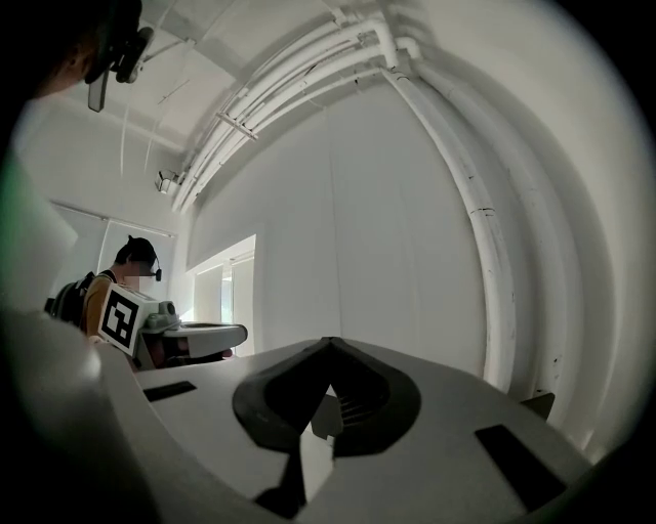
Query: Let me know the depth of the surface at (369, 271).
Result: 57.5 centimetres
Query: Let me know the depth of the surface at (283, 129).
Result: 117.1 centimetres
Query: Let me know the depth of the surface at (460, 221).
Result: 43.6 centimetres
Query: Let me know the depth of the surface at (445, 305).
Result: 42.5 centimetres
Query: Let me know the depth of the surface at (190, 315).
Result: 180.5 centimetres
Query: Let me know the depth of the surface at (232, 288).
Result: 131.3 centimetres
